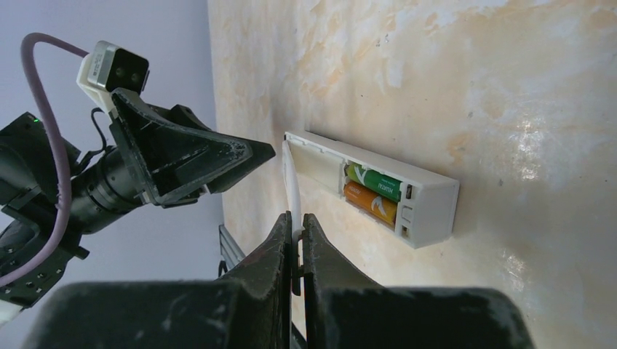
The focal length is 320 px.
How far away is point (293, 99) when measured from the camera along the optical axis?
287mm

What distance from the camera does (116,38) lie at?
1.970ft

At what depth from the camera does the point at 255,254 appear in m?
0.095

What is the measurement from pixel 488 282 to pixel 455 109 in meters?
0.073

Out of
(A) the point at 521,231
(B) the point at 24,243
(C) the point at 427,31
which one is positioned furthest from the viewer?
(B) the point at 24,243

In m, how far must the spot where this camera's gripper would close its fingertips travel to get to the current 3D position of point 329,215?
0.100

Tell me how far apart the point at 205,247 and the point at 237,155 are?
1.815ft

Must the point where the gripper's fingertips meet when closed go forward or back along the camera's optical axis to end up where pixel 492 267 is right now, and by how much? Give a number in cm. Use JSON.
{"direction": "back", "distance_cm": 2.4}

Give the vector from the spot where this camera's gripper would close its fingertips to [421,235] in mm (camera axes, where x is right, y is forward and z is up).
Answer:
(52, -16, -4)

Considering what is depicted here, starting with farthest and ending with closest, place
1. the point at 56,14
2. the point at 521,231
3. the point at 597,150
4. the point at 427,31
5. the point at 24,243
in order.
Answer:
the point at 56,14, the point at 24,243, the point at 427,31, the point at 521,231, the point at 597,150

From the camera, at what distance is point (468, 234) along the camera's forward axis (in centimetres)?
13.4

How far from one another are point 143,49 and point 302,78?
51.1 centimetres

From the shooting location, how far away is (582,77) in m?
0.093

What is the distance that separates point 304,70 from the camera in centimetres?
26.0

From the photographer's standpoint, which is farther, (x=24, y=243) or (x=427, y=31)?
(x=24, y=243)

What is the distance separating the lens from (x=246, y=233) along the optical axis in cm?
51.2

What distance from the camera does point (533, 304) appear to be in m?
0.112

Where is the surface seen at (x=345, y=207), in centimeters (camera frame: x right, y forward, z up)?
(2.6, 22.2, -2.2)

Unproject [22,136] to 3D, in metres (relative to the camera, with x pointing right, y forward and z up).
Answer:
(-0.238, 0.258, 0.033)

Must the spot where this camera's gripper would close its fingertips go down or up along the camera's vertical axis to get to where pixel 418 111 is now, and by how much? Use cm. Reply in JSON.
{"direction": "up", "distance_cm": 5.2}

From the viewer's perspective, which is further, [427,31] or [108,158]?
[108,158]

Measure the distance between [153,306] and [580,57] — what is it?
125 millimetres

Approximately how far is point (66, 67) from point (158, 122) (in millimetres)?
489

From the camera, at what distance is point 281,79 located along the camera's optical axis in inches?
12.14

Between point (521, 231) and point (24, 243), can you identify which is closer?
point (521, 231)

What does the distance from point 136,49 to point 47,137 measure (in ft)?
1.396

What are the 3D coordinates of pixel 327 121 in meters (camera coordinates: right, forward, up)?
(0.014, 0.235, 0.041)
